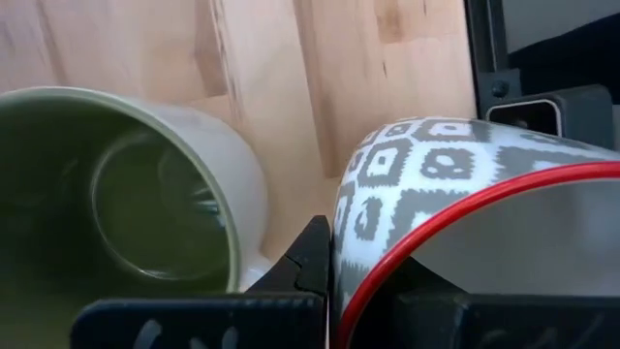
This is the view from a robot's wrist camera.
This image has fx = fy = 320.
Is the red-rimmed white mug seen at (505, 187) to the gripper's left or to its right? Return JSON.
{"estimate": "right"}

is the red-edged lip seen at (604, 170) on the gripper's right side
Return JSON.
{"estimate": true}

